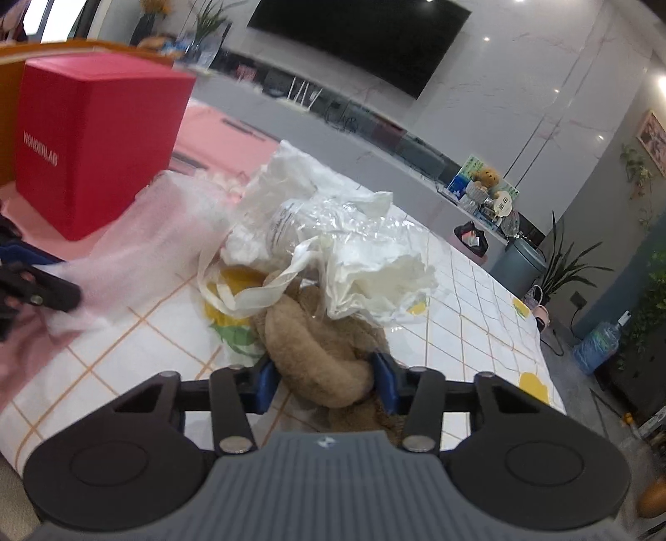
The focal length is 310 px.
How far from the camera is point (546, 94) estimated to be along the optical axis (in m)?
1.26

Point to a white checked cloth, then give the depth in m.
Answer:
(479, 333), 0.337 m

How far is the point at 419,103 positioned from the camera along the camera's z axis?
1.55m

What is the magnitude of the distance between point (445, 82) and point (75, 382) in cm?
195.3

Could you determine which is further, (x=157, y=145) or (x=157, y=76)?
(x=157, y=145)

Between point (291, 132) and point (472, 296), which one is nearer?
point (472, 296)

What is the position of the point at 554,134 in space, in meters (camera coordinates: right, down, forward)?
(1.368, -0.891, 1.360)

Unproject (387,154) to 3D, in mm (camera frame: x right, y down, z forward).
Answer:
(337, -728, 1661)

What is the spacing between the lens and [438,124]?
1.58 meters

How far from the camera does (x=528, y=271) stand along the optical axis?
135.9cm

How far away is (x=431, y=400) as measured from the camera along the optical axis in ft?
0.25

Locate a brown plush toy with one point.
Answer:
[321,353]

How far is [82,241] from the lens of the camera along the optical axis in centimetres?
16.9

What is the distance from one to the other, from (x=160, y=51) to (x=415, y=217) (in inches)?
83.76

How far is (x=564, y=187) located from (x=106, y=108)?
2.17 metres

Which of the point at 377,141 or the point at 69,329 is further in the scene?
the point at 377,141

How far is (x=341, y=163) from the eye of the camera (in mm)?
1605

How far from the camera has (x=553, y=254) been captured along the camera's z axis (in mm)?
1629

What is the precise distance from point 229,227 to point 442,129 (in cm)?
179.0
